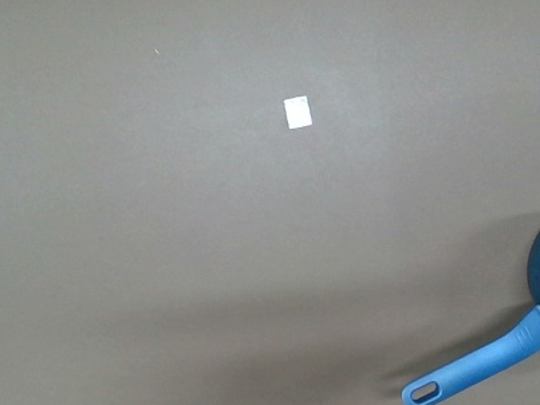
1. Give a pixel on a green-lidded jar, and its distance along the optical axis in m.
not in the image
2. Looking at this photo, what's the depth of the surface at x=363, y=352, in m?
0.561 meters
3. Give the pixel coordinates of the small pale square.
x=298, y=114
